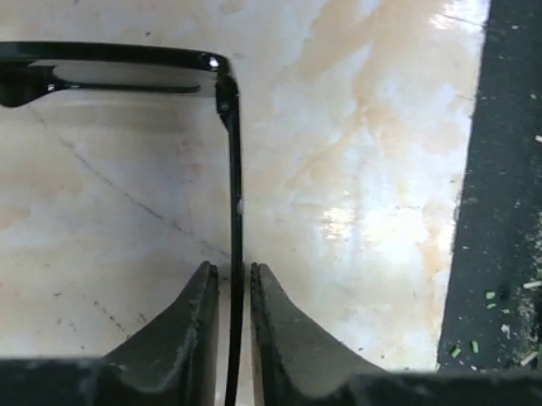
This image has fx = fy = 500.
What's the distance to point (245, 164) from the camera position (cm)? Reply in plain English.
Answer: The depth of point (245, 164) is 14.8 centimeters.
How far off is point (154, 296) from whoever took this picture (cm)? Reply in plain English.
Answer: Point (154, 296) has a depth from the camera of 15.2 centimeters.
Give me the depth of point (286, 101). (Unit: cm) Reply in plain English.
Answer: The range from the camera to point (286, 101) is 14.6 centimeters.
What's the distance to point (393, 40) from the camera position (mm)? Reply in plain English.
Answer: Along the camera's viewing axis, point (393, 40) is 145 millimeters out.
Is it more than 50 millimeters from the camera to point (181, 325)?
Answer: yes
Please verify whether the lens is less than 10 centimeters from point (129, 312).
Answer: no
